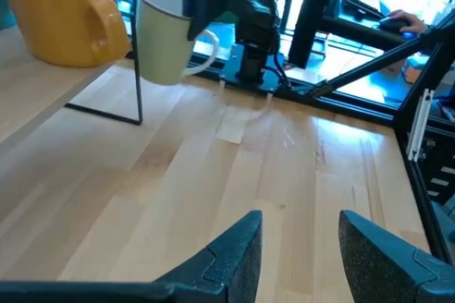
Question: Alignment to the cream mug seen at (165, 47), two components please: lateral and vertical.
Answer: left 168 millimetres and up 74 millimetres

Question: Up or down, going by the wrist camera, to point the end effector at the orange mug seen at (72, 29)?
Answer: up

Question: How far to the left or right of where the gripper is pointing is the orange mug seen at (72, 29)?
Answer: left 222 millimetres

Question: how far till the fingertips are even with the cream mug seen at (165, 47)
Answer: 375 millimetres

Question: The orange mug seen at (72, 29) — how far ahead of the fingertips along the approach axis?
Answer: 248 millimetres

